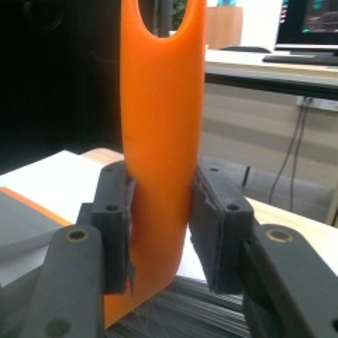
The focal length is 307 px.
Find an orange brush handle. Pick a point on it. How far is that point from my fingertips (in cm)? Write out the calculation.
Where the fingertips would meet: at (156, 186), depth ~ 11.2 cm
Orange brush handle: at (161, 127), depth ~ 8.5 cm
Ahead = object depth - fingertip depth = 8.5 - 11.2 = -2.7 cm
Right of the fingertips ~ -0.1 cm
Down from the fingertips ~ -1.8 cm
Distance = sqrt(ahead**2 + right**2 + down**2) = sqrt((-2.7)**2 + (-0.1)**2 + (-1.8)**2) = 3.2 cm
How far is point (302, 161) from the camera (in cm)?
135.5
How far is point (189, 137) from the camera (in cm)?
8.8
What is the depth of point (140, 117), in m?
0.085
